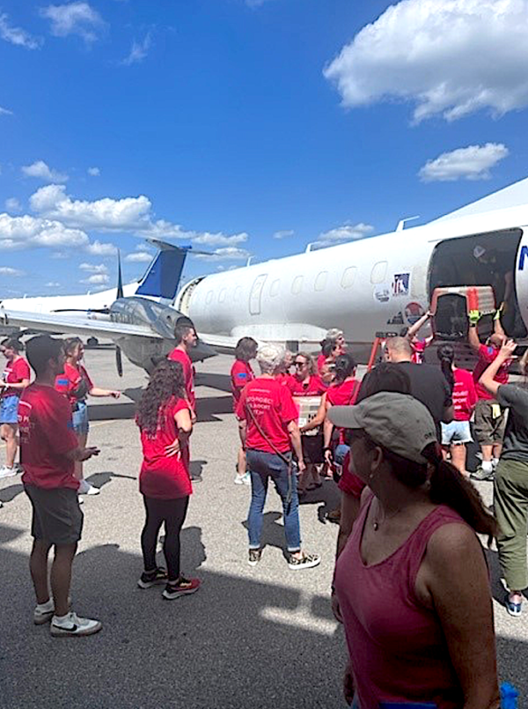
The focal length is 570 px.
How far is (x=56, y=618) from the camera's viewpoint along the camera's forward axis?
3.58m

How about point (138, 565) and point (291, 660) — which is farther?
point (138, 565)

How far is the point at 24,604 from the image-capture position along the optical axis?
13.0 ft

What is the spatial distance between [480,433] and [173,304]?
13512 mm

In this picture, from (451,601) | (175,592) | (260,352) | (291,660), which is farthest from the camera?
(260,352)

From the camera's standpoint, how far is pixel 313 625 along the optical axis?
3637 mm

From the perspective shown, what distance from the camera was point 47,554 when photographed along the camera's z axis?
12.2ft

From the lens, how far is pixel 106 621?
12.3 feet

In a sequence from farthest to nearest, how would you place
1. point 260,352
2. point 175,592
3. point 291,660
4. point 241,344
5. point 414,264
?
1. point 414,264
2. point 241,344
3. point 260,352
4. point 175,592
5. point 291,660

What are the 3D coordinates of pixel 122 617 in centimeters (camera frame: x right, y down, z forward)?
(-93, 174, 378)

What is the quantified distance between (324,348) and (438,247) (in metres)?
3.84

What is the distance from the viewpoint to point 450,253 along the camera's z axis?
375 inches

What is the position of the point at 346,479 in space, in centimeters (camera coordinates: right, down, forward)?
(45, 69, 313)

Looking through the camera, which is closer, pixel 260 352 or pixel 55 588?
pixel 55 588

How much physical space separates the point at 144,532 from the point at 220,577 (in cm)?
71

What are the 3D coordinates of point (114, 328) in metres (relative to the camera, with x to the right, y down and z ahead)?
(-3.31, -0.59, 12.66)

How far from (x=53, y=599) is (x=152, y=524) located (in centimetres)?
78

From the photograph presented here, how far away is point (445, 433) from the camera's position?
6.04m

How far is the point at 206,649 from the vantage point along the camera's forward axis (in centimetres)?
340

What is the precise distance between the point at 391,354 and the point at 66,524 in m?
2.84

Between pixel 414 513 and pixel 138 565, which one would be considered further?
pixel 138 565

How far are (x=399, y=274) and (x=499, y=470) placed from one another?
6.36 metres

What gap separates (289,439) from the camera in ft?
15.0
